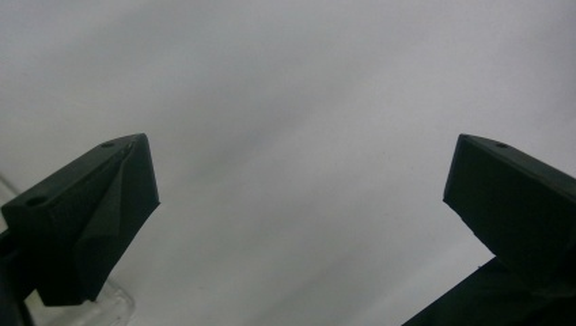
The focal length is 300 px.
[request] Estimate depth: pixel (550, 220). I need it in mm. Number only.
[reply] 66
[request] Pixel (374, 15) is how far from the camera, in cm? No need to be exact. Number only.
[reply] 20
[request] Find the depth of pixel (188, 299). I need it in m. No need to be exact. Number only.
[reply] 0.15
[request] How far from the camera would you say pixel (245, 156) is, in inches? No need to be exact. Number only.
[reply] 6
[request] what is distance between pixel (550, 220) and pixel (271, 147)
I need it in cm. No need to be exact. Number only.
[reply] 12
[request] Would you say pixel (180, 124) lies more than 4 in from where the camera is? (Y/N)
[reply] Y.
